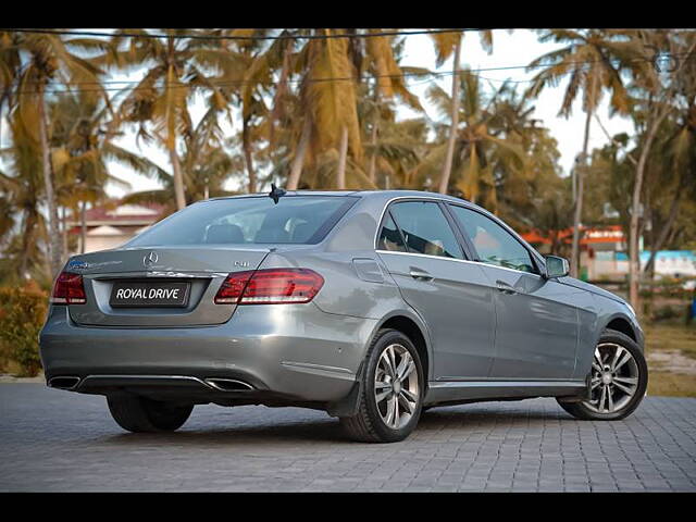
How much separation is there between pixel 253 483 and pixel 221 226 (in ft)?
8.10

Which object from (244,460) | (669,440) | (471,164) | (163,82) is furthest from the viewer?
(471,164)

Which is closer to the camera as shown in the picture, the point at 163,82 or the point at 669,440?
the point at 669,440

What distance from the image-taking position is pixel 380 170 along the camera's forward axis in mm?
65312

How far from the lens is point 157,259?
8078 mm

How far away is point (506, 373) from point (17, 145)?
32.9 m

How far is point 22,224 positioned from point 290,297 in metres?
55.2

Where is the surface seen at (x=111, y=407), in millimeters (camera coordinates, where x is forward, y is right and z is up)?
(9250, -1647, -1018)

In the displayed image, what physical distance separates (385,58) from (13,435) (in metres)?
27.7

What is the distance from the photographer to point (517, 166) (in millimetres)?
58375

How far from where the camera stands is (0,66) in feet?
124

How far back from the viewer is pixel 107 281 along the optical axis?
8.23m

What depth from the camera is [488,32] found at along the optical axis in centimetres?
4231

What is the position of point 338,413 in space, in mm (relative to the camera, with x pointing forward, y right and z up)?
(8219, -57, -945)

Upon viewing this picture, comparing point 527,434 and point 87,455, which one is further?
point 527,434

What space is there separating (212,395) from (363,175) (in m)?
37.6

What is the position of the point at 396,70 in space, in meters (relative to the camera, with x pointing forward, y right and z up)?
(36.44, 1.33, 5.23)

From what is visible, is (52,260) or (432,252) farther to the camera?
(52,260)

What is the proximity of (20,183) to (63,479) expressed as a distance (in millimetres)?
51900

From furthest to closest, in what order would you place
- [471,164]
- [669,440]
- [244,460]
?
[471,164]
[669,440]
[244,460]

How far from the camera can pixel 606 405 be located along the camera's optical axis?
10.8 metres

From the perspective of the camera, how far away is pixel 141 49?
136 ft

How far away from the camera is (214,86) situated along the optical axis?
41.5m
